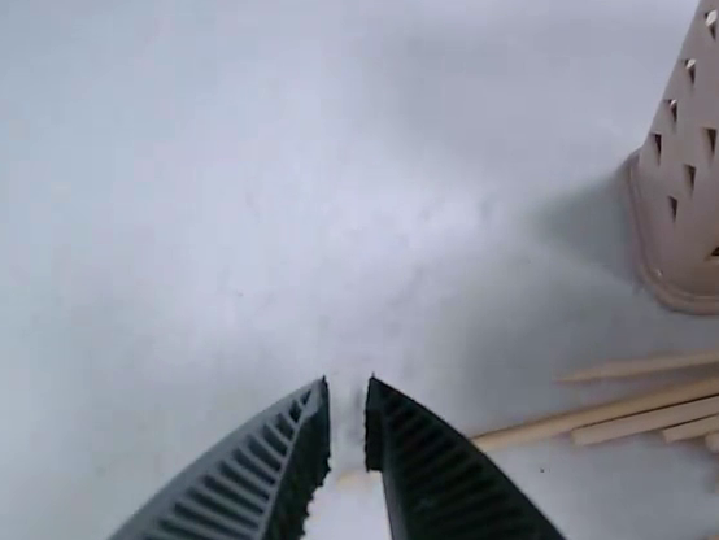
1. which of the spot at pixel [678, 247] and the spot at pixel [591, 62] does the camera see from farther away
the spot at pixel [591, 62]
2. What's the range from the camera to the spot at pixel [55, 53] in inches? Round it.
around 12 inches
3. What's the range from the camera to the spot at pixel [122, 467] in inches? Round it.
around 8 inches
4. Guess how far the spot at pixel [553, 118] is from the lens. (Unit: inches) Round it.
around 10 inches
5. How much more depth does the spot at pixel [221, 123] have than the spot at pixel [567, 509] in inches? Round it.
around 4 inches
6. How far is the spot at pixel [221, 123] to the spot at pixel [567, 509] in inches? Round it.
around 8 inches
